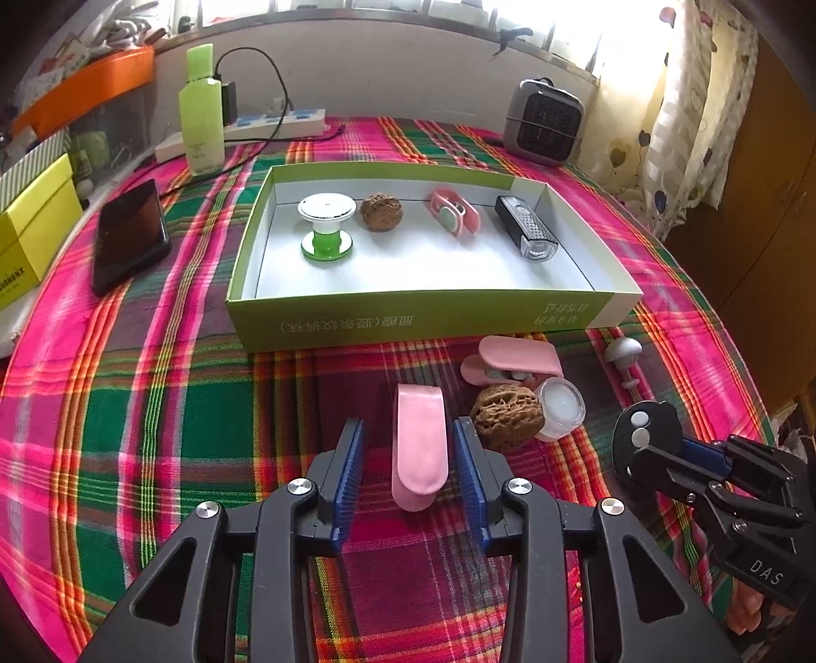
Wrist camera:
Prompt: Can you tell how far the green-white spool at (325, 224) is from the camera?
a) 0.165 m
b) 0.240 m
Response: a

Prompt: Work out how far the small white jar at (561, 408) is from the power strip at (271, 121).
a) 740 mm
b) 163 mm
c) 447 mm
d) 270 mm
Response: c

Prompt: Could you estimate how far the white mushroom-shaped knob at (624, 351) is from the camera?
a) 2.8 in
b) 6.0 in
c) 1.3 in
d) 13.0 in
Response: b

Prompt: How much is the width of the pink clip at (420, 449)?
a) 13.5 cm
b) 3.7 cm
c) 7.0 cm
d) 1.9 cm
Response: d

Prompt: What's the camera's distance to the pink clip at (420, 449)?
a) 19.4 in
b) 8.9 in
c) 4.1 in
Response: c

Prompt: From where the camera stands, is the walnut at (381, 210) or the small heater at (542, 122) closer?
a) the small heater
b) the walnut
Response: b

